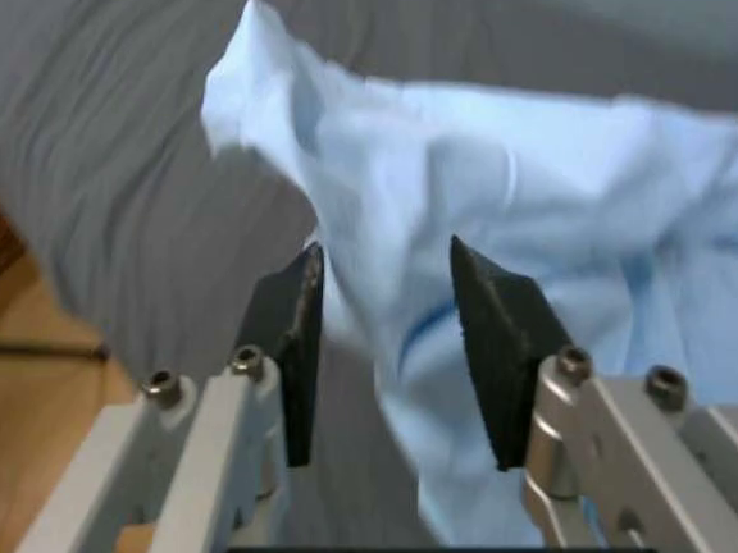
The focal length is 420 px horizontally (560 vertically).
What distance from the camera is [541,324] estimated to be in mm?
102

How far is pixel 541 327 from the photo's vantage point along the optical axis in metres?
0.10

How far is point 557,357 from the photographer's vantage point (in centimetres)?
9.1

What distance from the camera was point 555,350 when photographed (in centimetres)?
9.6

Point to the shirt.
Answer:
(486, 187)
